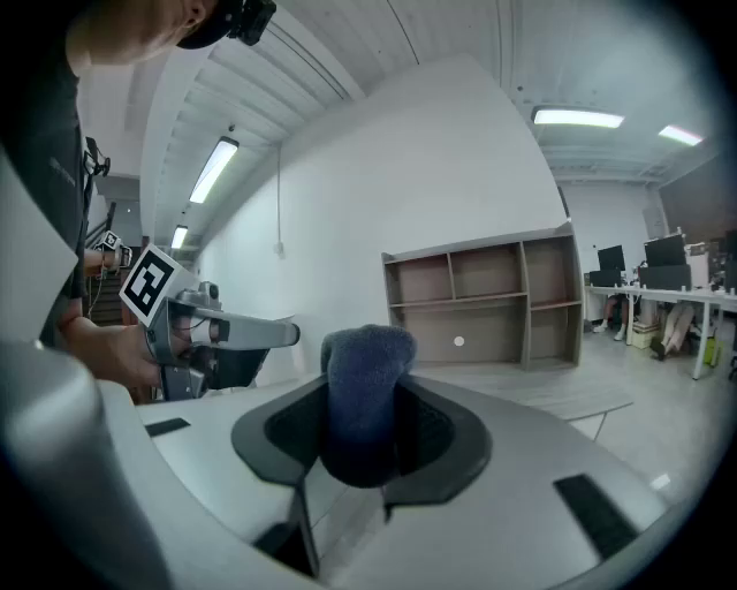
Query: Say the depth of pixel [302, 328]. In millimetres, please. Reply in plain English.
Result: About 1383 millimeters from the camera.
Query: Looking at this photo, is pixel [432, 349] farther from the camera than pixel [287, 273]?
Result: no
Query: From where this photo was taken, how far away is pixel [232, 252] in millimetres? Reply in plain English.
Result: I'd estimate 2079 millimeters.
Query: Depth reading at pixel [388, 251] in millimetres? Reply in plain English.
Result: It's about 994 millimeters away.
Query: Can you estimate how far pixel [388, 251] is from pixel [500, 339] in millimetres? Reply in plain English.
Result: Straight line: 761 millimeters.
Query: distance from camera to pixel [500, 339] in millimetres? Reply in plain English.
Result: About 725 millimeters.
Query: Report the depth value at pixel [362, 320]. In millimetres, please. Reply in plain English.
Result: Pixel [362, 320] sits about 1103 millimeters away.
